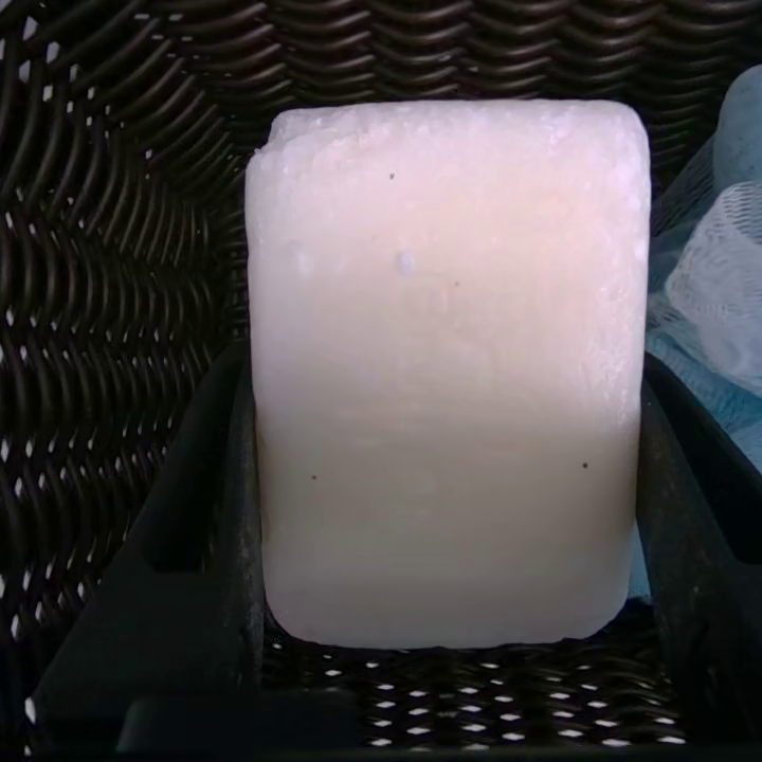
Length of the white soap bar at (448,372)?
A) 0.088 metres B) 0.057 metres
A)
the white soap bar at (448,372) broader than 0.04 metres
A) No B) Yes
B)
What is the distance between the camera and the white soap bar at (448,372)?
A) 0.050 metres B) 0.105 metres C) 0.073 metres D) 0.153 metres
B)
